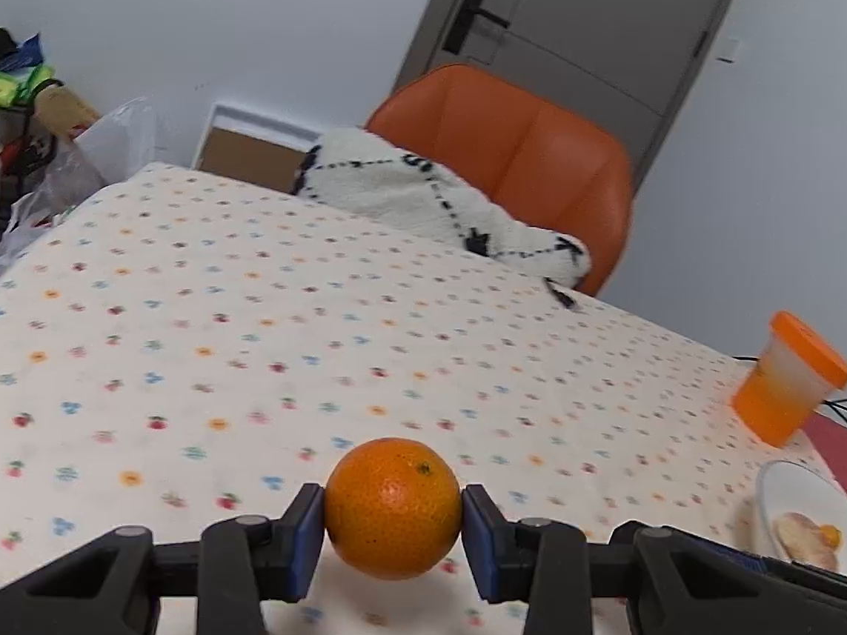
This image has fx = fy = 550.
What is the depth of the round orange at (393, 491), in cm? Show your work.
True size ≈ 3.8 cm
Endpoints: (393, 438), (393, 579)
Size in pixels = 579 - 438 = 141 px
Depth = focal length × true size / size in pixels = 550 × 3.8 / 141 = 14.8 cm
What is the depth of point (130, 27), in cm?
125.0
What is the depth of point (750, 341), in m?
1.13
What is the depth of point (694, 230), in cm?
138.5
